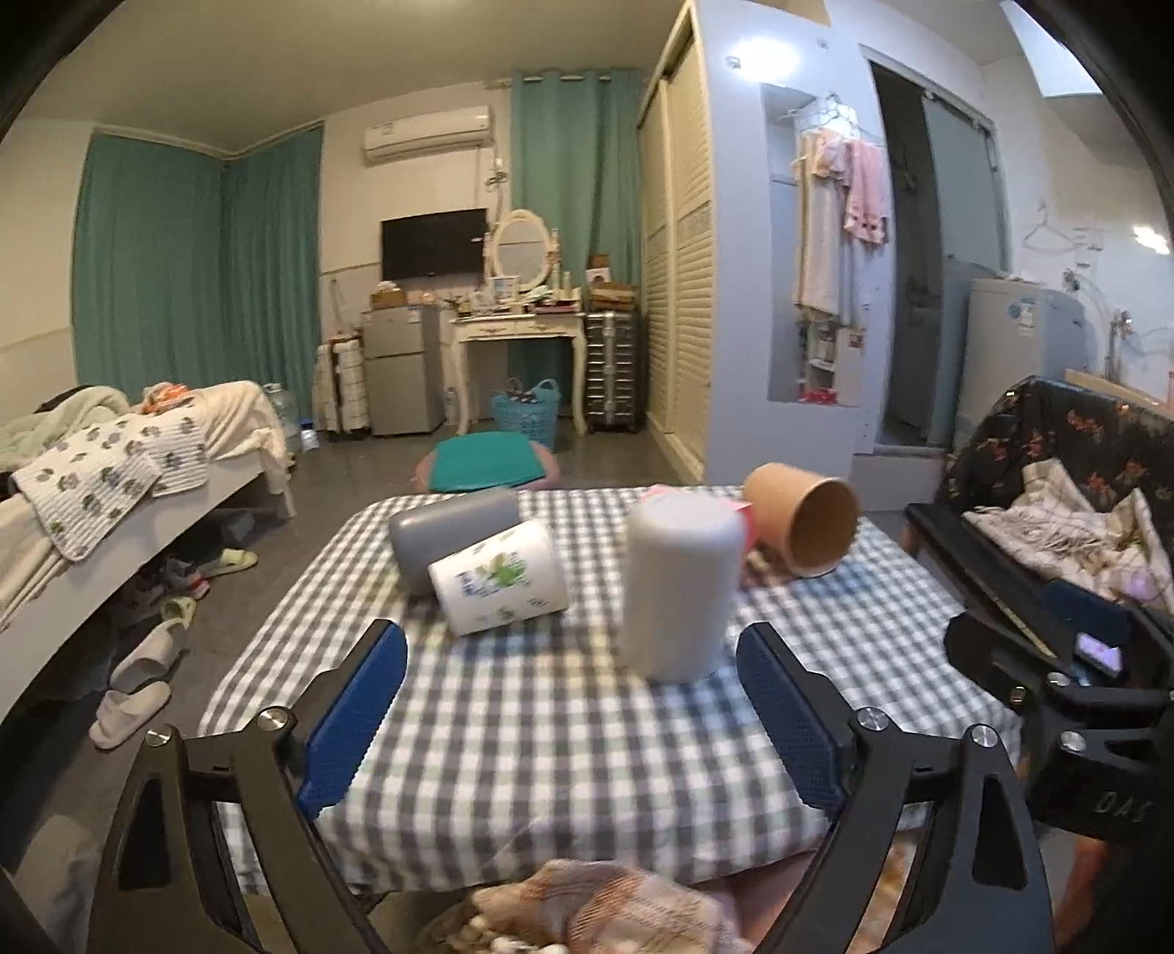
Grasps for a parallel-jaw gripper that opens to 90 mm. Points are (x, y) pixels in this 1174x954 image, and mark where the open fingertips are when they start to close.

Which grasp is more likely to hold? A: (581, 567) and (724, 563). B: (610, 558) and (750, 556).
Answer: B

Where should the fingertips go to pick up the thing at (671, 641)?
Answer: [[611, 561], [748, 556]]

